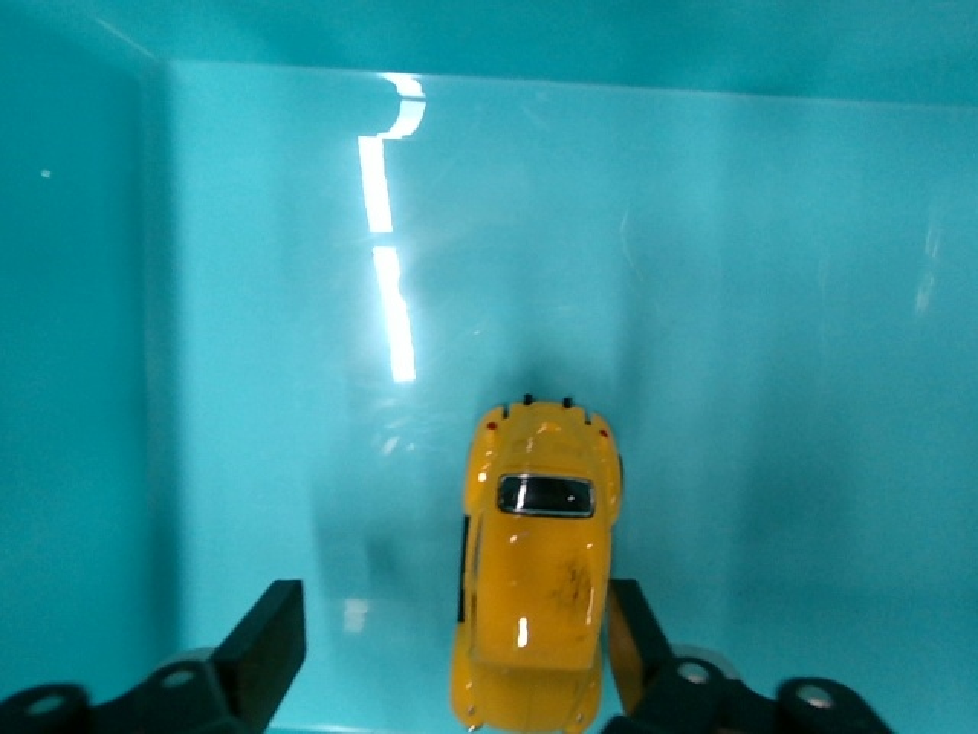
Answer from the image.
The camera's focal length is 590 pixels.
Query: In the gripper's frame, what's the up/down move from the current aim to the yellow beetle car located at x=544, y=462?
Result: 4.1 centimetres up
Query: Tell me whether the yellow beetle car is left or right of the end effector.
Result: right
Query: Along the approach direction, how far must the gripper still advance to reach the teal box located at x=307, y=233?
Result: about 2.7 centimetres
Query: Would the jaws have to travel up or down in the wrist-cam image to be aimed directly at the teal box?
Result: up
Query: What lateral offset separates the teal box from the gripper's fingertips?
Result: 4.7 centimetres to the left
